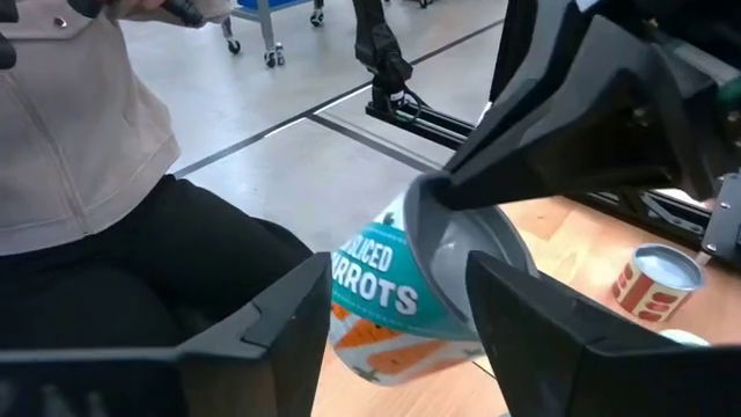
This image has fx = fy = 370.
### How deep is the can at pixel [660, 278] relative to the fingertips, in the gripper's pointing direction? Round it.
It's 24 cm.

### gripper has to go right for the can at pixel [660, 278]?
yes

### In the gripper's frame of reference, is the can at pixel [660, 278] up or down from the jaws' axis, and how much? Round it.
Go 15 cm down.

